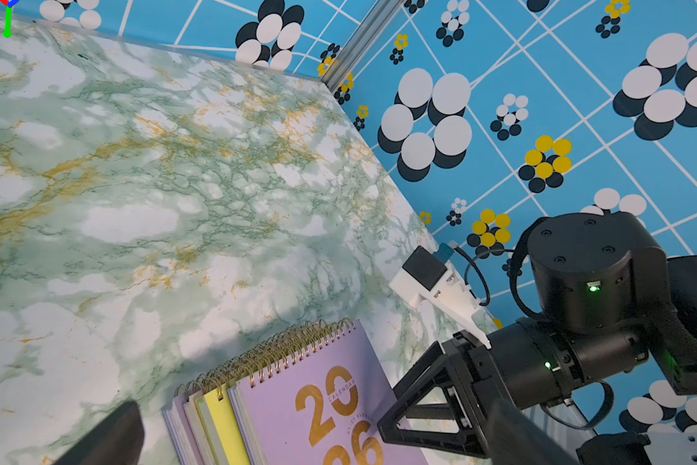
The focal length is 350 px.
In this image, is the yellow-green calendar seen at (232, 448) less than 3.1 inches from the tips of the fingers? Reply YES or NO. NO
